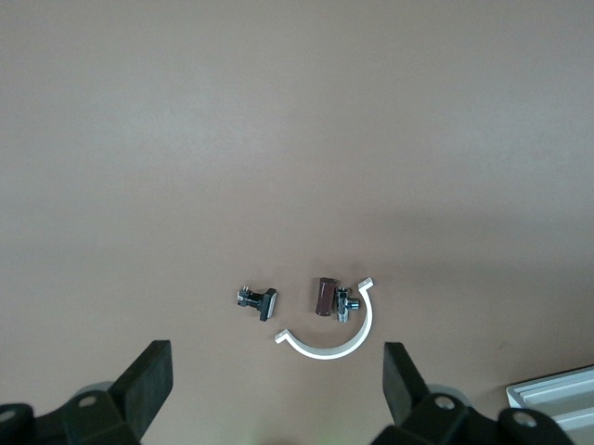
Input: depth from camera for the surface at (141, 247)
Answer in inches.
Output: approximately 24.8 inches
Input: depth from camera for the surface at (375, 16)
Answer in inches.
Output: approximately 21.9 inches
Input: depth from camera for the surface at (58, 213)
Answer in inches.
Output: approximately 24.6 inches
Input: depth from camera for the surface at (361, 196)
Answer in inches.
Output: approximately 23.7 inches
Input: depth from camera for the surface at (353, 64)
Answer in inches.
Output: approximately 22.4 inches
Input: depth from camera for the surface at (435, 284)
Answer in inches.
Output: approximately 24.6 inches
